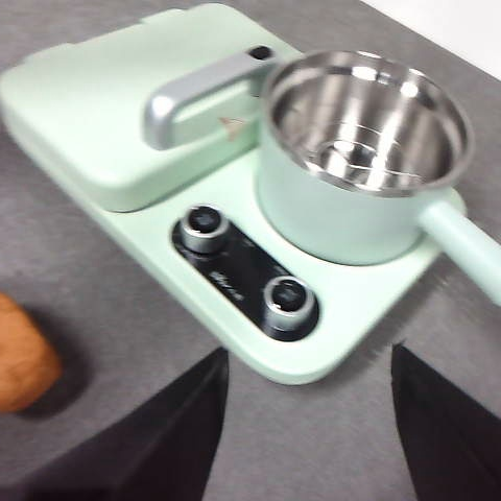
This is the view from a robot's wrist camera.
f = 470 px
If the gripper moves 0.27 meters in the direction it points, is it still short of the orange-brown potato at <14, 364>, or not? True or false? False
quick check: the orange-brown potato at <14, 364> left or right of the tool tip Left
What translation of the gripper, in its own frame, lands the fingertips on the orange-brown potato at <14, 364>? 0.183 meters left, then 0.100 meters down, then 0.143 meters forward
